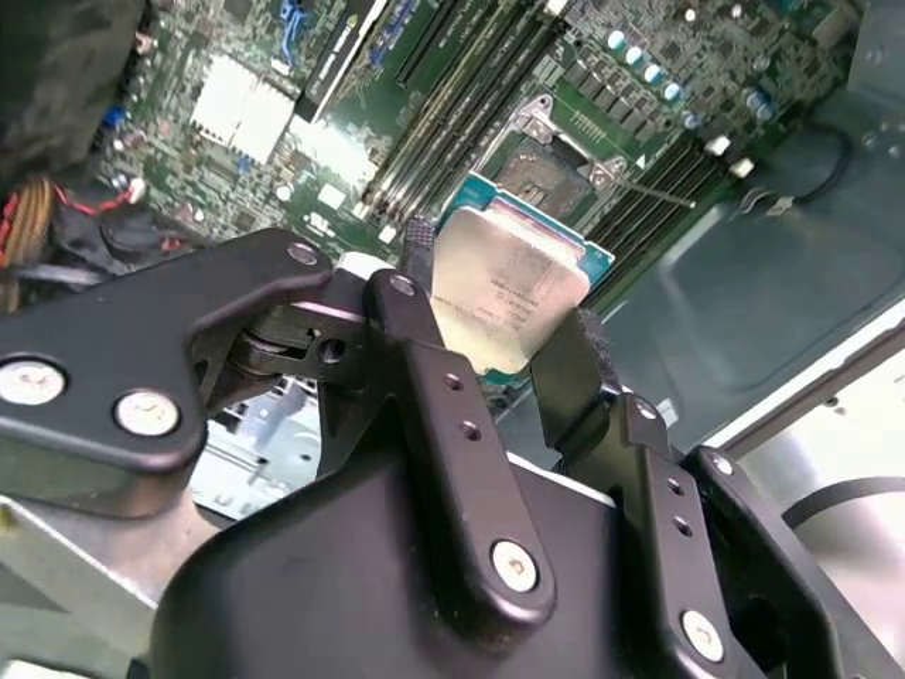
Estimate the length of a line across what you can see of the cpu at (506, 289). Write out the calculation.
True size: about 3.9 cm
Opposite edges: (434, 246), (559, 321)
Apparent size = sqrt((559 - 434)^2 + (321 - 246)^2) = 146 px
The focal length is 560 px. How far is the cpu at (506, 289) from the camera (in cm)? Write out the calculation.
Depth = focal length * true size / apparent size = 560 * 3.9 / 146 = 15.0 cm
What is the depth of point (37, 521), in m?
0.056
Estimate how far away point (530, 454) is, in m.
0.363
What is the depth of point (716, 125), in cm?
29.8
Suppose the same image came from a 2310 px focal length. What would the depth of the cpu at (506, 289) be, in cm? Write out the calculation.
Depth = focal length * true size / apparent size = 2310 * 3.9 / 146 = 61.7 cm
